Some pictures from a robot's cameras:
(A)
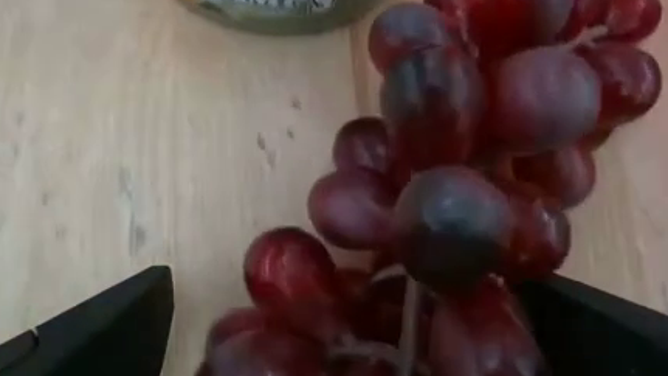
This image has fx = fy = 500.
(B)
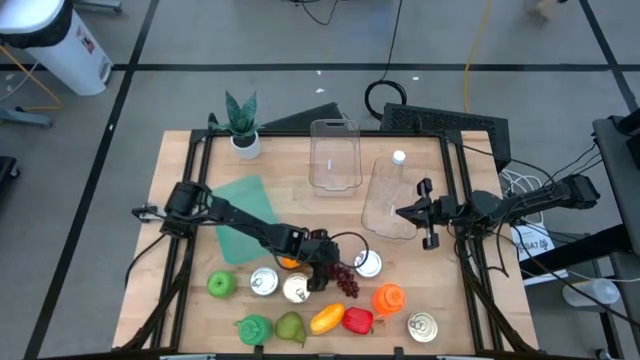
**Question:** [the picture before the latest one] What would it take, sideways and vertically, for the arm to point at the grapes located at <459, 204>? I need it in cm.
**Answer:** Right 1.5 cm / up 2.9 cm.

